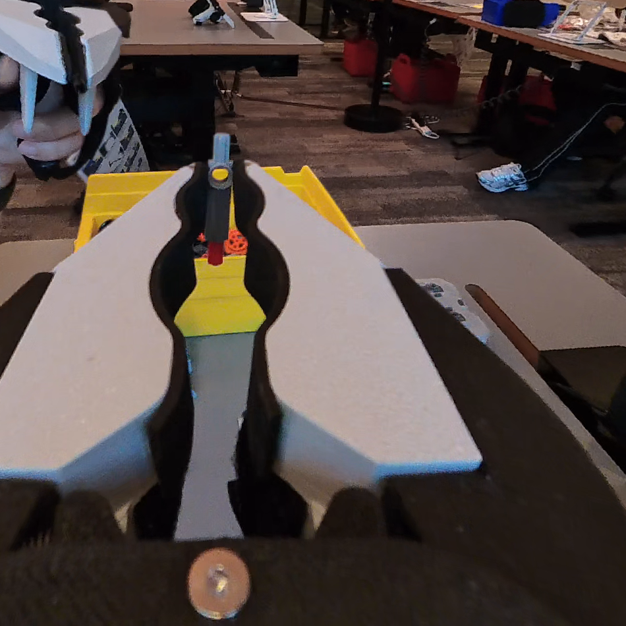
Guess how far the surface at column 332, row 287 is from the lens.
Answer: 94 millimetres
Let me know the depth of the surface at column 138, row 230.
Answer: 100 millimetres
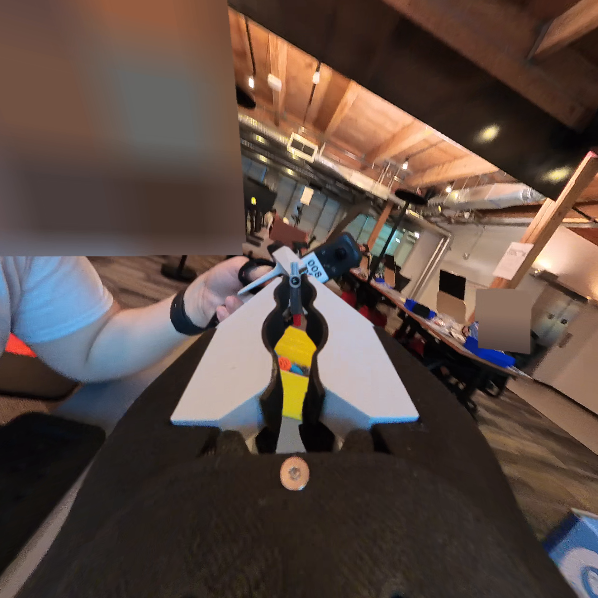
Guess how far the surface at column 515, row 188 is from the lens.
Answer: 3668 millimetres
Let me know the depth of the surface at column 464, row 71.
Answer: 2297 millimetres
